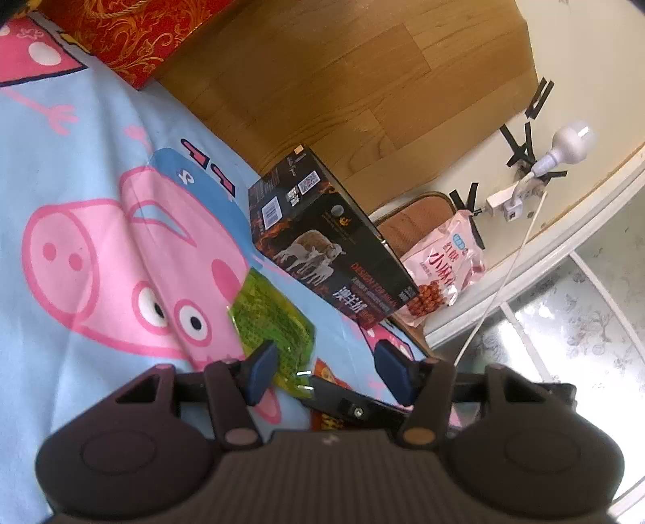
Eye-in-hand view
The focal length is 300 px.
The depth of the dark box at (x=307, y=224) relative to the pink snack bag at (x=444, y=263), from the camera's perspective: closer.
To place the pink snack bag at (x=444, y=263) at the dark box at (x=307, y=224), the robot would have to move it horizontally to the left in the image.
